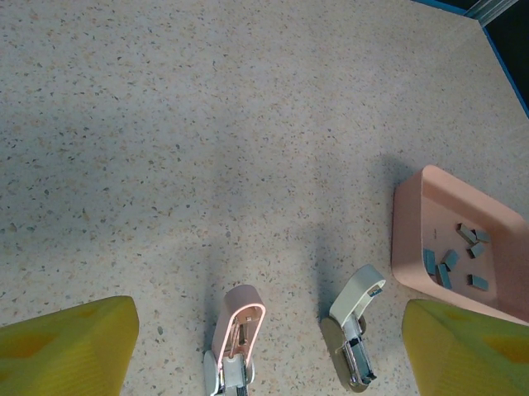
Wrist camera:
Operator: The pink tray at pixel (x=432, y=201): how far in front of the fingers, along the direction the hand points? Give it in centimeters.
Robot: 27.9 centimeters or so.
Operator: The pale pink stapler at pixel (x=228, y=363): how far in front of the fingers, along the direction the hand points? Give it in centimeters.
Robot: 6.8 centimeters or so.
Operator: How far to the side of the end effector does the pale pink stapler at pixel (x=228, y=363) lie? Give it in centimeters.
Robot: Maybe 2.6 centimeters left.
Operator: How far is the pink tray at pixel (x=432, y=201) displaced sideways from the gripper fingers? Give it in centimeters.
Robot: 19.7 centimeters right to line up with the pink tray at pixel (x=432, y=201).
Operator: wrist cam says up or down from the tool axis for the pale pink stapler at pixel (x=228, y=363)?
Robot: Down from the camera's view.
